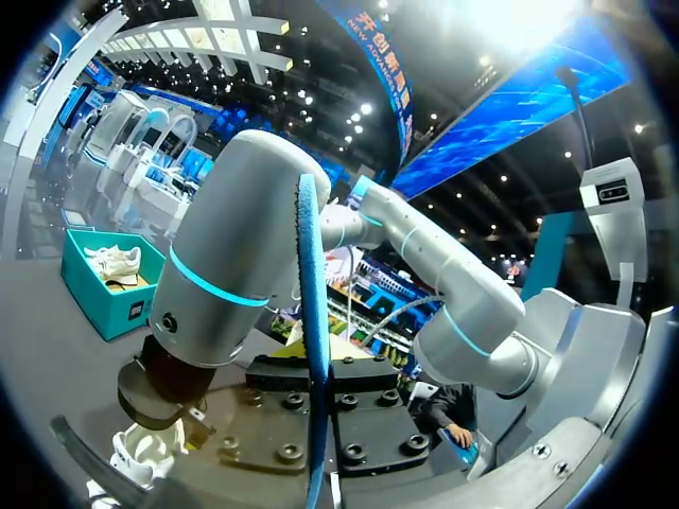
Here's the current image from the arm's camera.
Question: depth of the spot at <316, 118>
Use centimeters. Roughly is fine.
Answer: 540 cm

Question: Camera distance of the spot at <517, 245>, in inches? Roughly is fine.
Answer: 192 in

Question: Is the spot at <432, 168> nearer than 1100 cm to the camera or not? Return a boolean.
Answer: True

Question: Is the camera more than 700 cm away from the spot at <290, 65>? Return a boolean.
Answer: False

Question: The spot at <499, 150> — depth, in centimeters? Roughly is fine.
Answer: 284 cm

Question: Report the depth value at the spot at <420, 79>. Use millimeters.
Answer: 3025 mm

